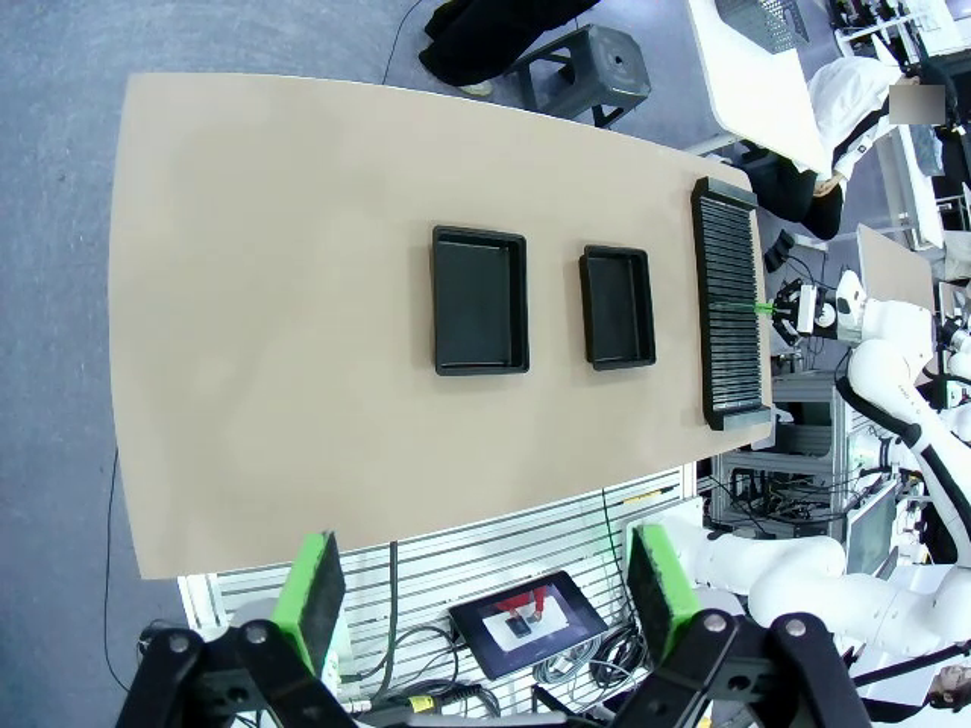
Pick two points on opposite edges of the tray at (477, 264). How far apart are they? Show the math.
Real size ≈ 12.5 cm
Edges: (434, 301), (525, 299)
Size in pixels = √((525 − 434)² + (301 − 299)²) = 91 px
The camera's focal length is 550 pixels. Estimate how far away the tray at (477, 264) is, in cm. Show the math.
Depth = focal length × real size / size in pixels = 550 × 12.5 / 91 = 75.5 cm
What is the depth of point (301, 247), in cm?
60.7
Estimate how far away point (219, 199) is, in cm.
55.4
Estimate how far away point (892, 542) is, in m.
1.98
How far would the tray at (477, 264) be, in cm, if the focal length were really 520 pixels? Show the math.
Depth = focal length × real size / size in pixels = 520 × 12.5 / 91 = 71.4 cm
